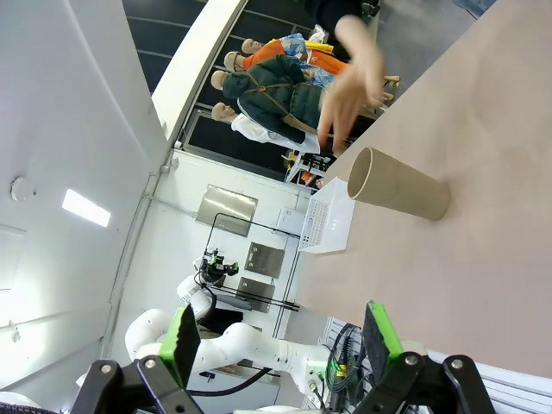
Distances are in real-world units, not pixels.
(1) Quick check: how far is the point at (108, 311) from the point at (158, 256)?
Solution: about 1.014 m
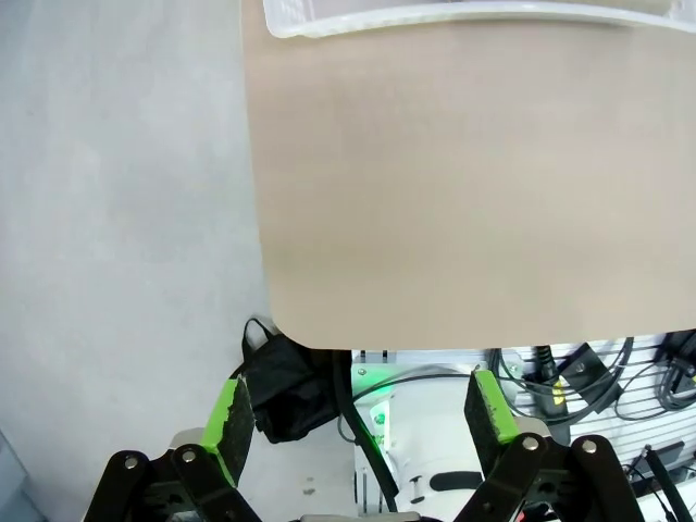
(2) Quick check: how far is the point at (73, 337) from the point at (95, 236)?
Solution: about 0.583 m
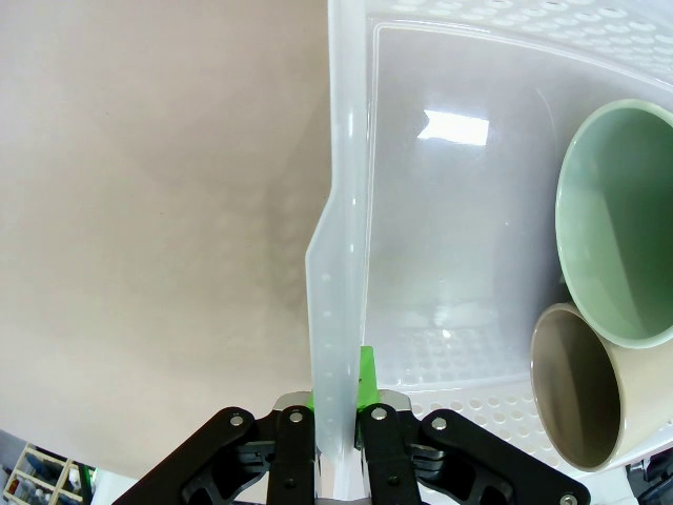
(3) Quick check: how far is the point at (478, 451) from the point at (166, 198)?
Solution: about 0.151 m
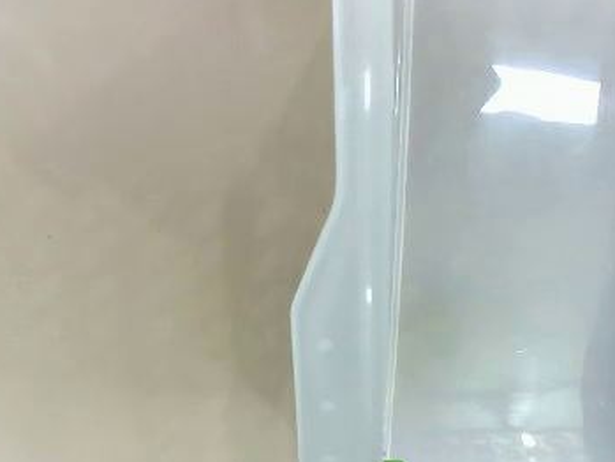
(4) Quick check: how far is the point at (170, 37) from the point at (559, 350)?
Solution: about 0.136 m
